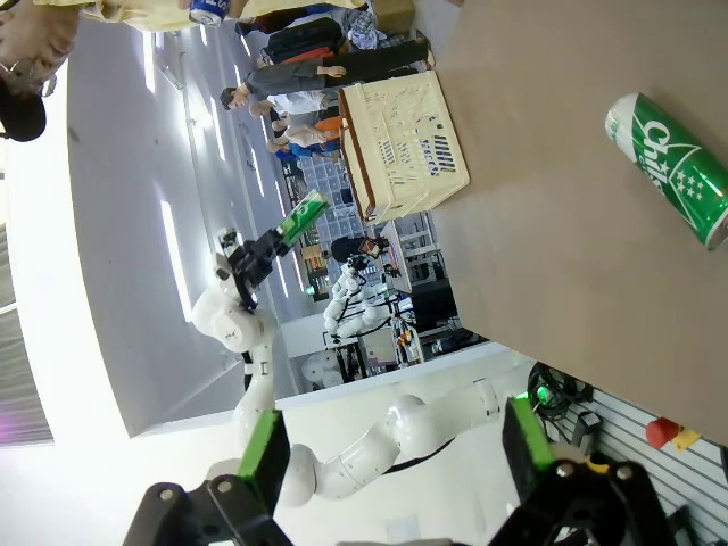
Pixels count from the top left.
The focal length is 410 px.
Query: What's the depth of the spot at pixel <526, 391> in this frame in inches? Just the number.
Result: 36.3
Query: Estimate how far from the lens the spot at pixel <385, 494> is. I need it in inches. Just the number.
Result: 80.1
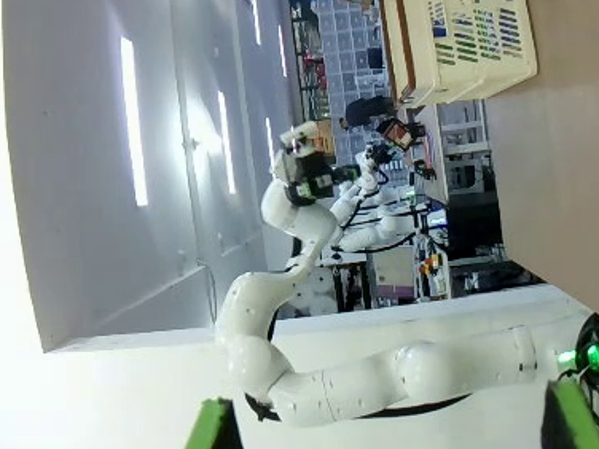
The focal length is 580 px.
Query: What's the depth of the spot at pixel <164, 81> in this frame in inches? Just the number.
Result: 165.1
Query: Estimate how far from the lens the spot at pixel <308, 66> is. I need it in inches. Just the number.
Result: 227.3
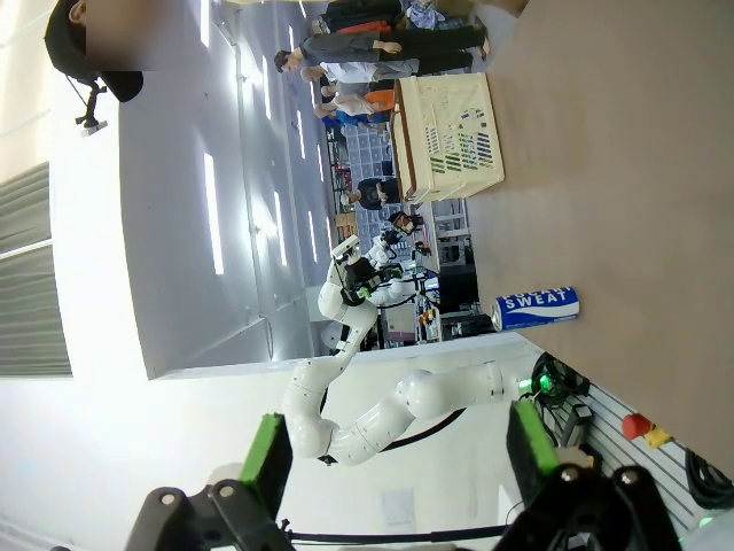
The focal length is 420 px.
Query: What's the depth of the spot at pixel <104, 311> in this frame in inches? Just the number.
Result: 88.7
Query: Estimate how far from the lens the spot at pixel <281, 434> is. I need it in inches. Just the number.
Result: 4.9
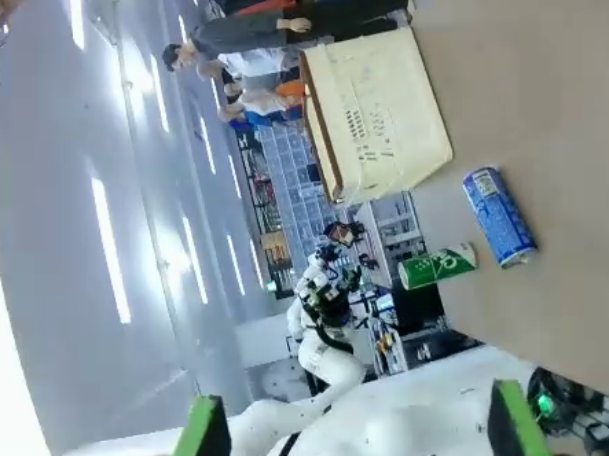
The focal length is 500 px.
Query: What's the depth of the spot at pixel <542, 334> in this frame in inches? Just the number.
Result: 22.8
Query: Estimate how far from the lens the spot at pixel <432, 199> is. I need it in inches. Just the number.
Result: 39.0
